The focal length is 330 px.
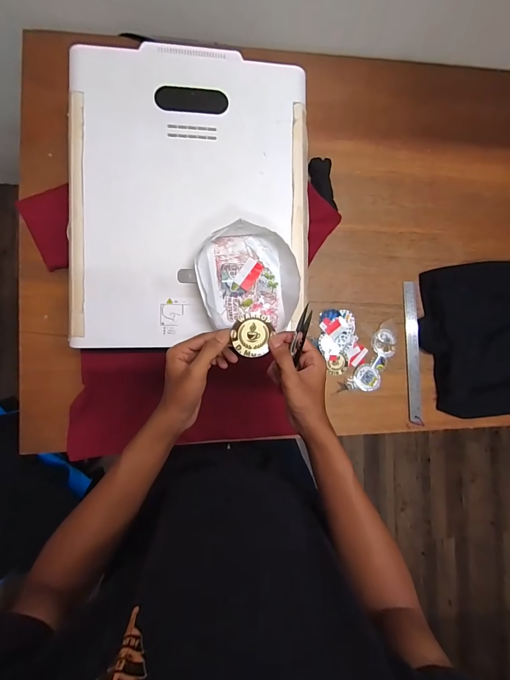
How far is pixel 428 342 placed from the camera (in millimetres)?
796

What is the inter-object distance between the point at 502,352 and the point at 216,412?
68.6 centimetres

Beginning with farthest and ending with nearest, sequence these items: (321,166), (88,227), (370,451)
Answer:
(370,451) → (321,166) → (88,227)

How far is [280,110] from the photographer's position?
0.593 meters

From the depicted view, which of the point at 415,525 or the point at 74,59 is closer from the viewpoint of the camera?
the point at 74,59

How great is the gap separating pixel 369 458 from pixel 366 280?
3.586 feet

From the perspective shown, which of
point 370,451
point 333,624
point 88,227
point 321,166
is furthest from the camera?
point 370,451

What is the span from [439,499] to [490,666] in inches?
34.05

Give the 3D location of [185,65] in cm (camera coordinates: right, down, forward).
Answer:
(-12.0, -47.5, 57.8)

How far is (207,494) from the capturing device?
1.319 ft

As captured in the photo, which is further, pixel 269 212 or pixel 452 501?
pixel 452 501

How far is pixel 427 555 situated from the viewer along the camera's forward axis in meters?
1.618

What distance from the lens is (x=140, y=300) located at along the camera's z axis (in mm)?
560

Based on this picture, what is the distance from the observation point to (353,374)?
30.31 inches

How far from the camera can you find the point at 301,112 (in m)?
0.601

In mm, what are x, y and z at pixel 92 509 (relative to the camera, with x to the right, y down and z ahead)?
(-187, 194, 385)

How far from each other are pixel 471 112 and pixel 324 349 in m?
0.709

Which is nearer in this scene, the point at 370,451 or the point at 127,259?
the point at 127,259

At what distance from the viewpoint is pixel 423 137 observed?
0.828 meters

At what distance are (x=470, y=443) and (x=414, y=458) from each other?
279mm

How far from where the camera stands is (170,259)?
57.0cm

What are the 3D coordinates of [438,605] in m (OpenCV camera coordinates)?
(0.882, 1.273, 1.604)

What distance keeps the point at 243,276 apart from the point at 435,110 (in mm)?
715
